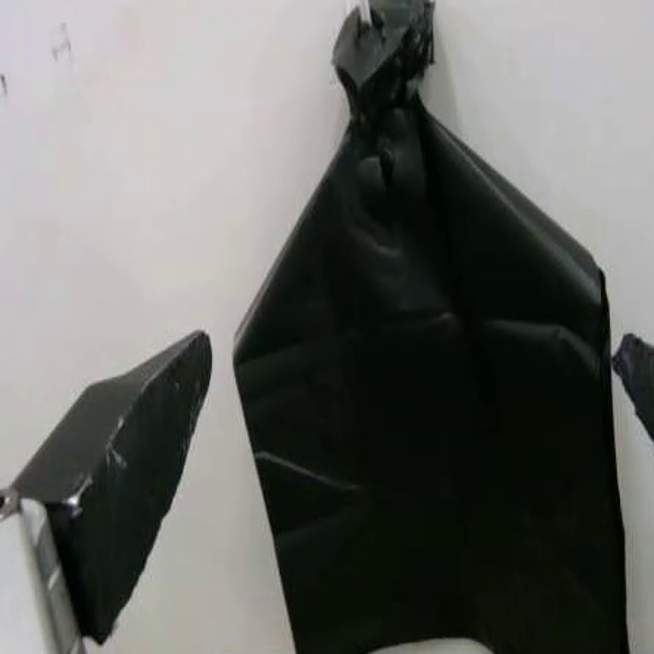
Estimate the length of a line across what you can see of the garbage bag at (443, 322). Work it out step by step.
Real size: about 27.2 cm
Endpoints: (238, 336), (607, 311)
Apparent size = sqrt((607 - 238)^2 + (336 - 311)^2) = 370 px
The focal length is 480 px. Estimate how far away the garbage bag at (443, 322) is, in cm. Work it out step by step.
Distance = focal length * real size / apparent size = 480 * 27.2 / 370 = 35.3 cm
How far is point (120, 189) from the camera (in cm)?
48.6
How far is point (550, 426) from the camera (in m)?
0.322
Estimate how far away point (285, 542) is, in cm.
42.2
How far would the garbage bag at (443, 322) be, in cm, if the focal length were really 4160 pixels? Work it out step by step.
Distance = focal length * real size / apparent size = 4160 * 27.2 / 370 = 305.8 cm
